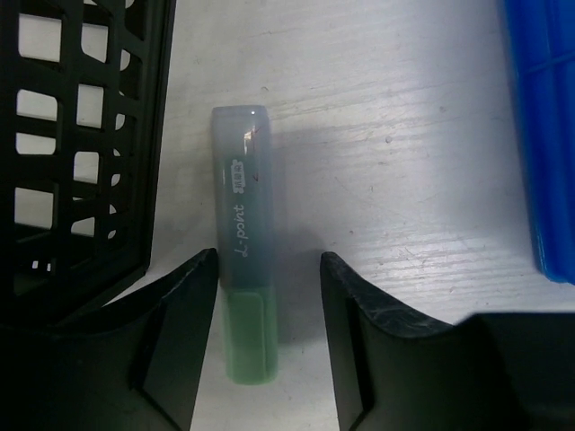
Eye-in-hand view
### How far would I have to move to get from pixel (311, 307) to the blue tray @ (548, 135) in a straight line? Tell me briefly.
It comes to 11 centimeters.

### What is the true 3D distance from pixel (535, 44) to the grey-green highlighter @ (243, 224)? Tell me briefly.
It's about 12 centimeters.

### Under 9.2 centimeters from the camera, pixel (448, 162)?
no

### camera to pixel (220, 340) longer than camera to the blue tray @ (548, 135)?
yes

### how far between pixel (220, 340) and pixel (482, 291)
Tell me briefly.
12 centimeters or so.

